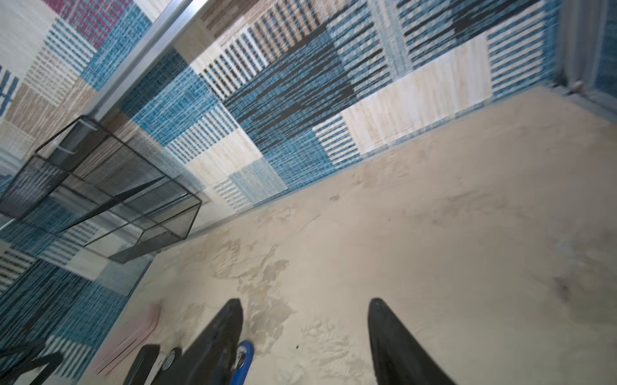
1. left or right for the blue stapler at 244,360
Return JSON.
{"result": "left"}
2. Along the gripper's own up/down axis, how far is the blue stapler at 244,360 from the gripper's pointing line? Answer in centimeters. Return JSON. Count down as positive.
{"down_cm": 27.4}
